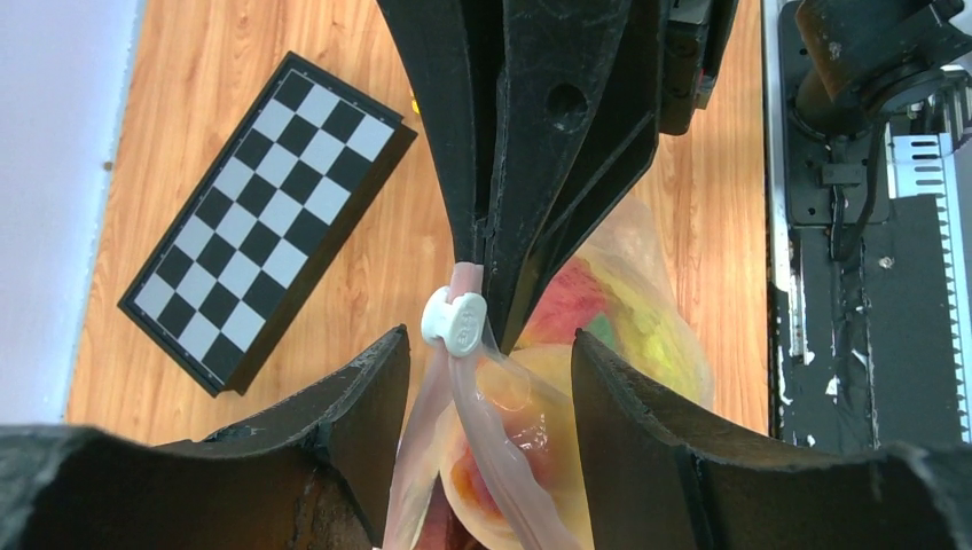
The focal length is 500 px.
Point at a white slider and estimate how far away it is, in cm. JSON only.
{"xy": [454, 321], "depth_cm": 11.6}
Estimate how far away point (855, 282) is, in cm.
38.1
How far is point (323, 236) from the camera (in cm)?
45.9
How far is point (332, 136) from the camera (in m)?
0.474
